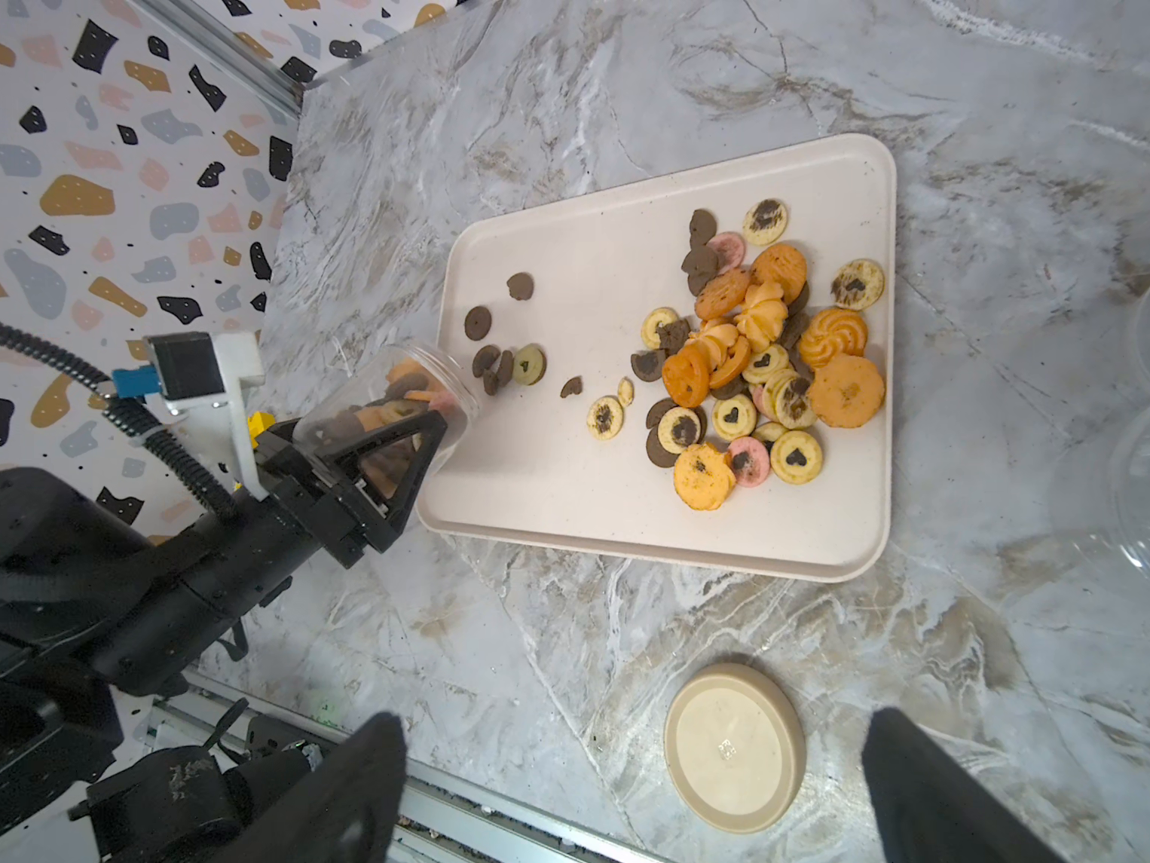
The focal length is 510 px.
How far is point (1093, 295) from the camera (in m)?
0.269
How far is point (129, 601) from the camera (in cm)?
25.0
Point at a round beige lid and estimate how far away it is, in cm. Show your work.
Location: (735, 732)
Edges: (665, 748), (804, 748)
Apparent size = 804 - 665 = 139 px
Actual size ≈ 8.2 cm
Depth = focal length * actual size / apparent size = 510 * 8.2 / 139 = 30.1 cm
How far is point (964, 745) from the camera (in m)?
0.262
